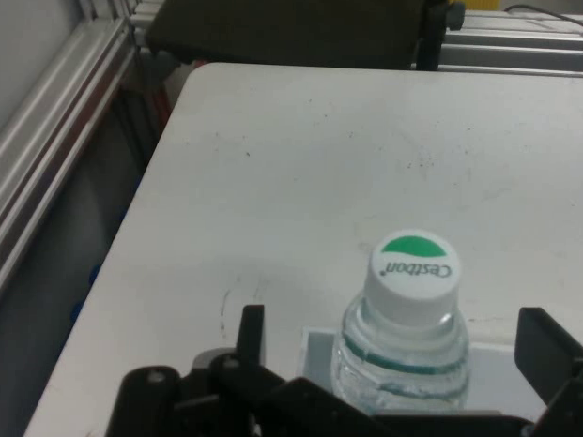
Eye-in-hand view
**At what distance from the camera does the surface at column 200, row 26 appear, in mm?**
Roughly 689 mm.

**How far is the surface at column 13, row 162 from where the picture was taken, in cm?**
Approximately 57.6 cm.

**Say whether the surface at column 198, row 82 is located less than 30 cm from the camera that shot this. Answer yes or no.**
No.

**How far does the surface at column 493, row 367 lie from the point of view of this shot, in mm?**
Maybe 311 mm.

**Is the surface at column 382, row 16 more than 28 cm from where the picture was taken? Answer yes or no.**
Yes.

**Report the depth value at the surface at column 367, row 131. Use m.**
Maybe 0.528 m.

